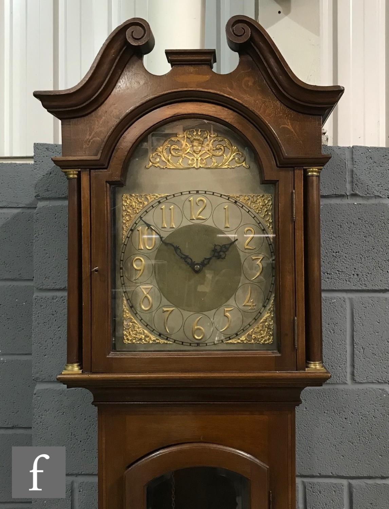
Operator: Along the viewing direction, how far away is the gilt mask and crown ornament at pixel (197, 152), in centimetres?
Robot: 133.4 centimetres
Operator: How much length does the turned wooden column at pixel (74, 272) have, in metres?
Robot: 0.412 metres
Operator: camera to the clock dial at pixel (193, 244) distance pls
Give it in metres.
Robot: 1.339 metres
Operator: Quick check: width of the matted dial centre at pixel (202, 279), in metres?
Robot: 0.182 metres
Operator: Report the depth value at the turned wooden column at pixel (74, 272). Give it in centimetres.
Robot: 130.8 centimetres
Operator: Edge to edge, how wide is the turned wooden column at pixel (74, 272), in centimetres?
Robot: 2.5 centimetres
